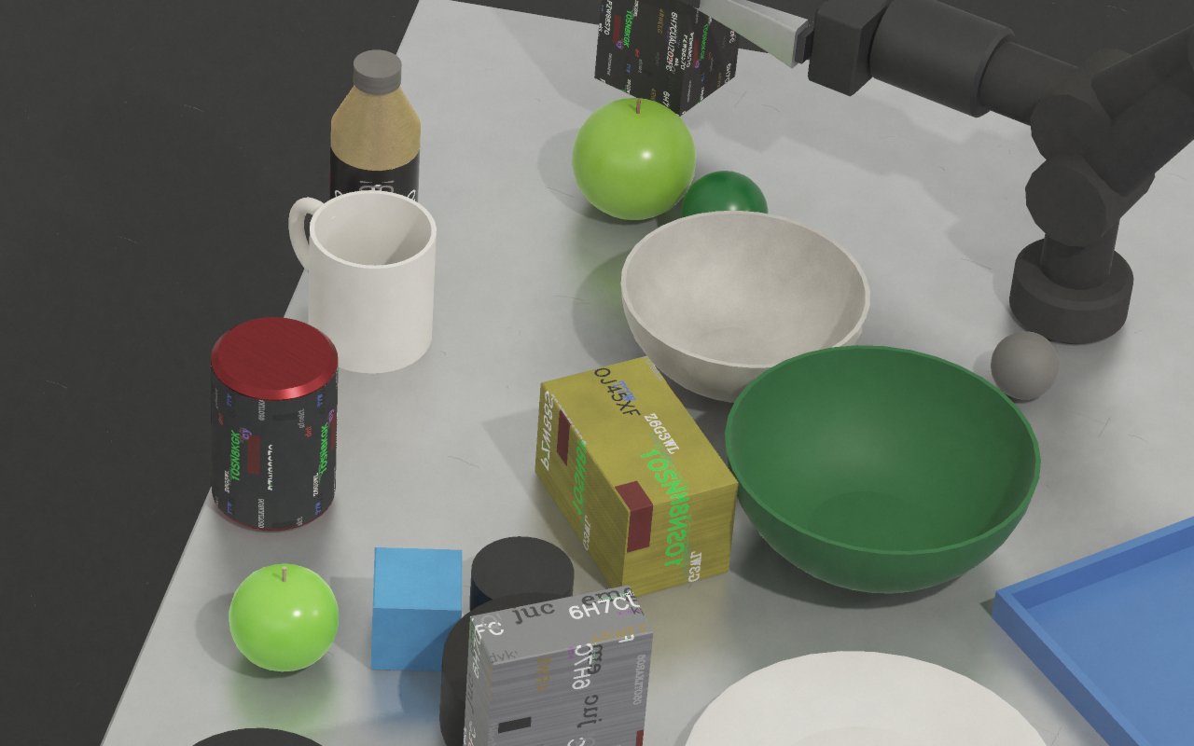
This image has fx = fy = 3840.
Q1. I'd like the distance from the camera to the ball at (1024, 365). Roughly is fine. Tell me briefly.
A1. Maybe 2.4m.

Q2. Checking: how far is the bowl at (881, 465) from my camera right now? Roughly is fine. Tell me briefly.
A2. It's 2.3m away.

Q3. How far is the cube at (414, 606) from me, looking through this camera? Roughly is fine. Tell me briefly.
A3. It's 2.2m away.

Q4. Any idea how far the ball at (1024, 365) is from the cube at (414, 606)? Roughly is fine. Tell me briefly.
A4. Somewhere around 0.5m.

Q5. What's the camera depth reading for the point at (793, 396)? Roughly is fine. Tell me briefly.
A5. Maybe 2.3m.

Q6. In this picture, how far from the camera is the mug at (368, 276)? Roughly is fine. Tell me briefly.
A6. Roughly 2.3m from the viewpoint.

Q7. I'd like the distance from the camera to the point at (674, 178). Roughly is fine. Tell me briefly.
A7. 2.5m or so.

